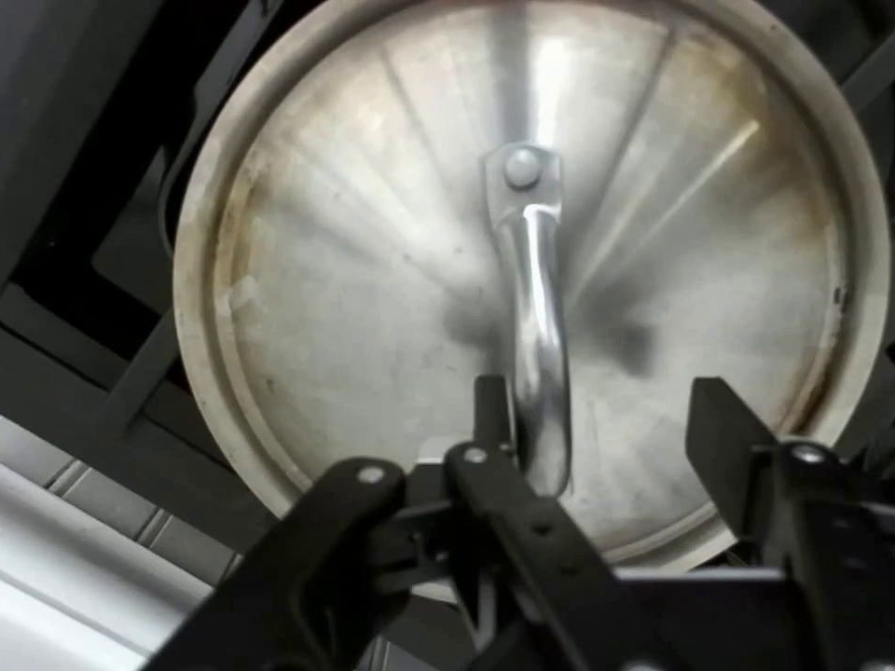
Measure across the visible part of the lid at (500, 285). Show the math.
True size: about 18.9 cm
Endpoints: (174, 285), (888, 285)
Size in pixels = 888 - 174 = 714 px
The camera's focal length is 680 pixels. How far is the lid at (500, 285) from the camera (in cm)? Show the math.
Distance from the camera = focal length * true size / size in pixels = 680 * 18.9 / 714 = 18.0 cm
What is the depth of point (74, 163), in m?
0.183
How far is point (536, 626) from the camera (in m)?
0.081
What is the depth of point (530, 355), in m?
0.143
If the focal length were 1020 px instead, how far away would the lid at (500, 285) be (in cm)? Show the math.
Distance from the camera = focal length * true size / size in pixels = 1020 * 18.9 / 714 = 27.0 cm
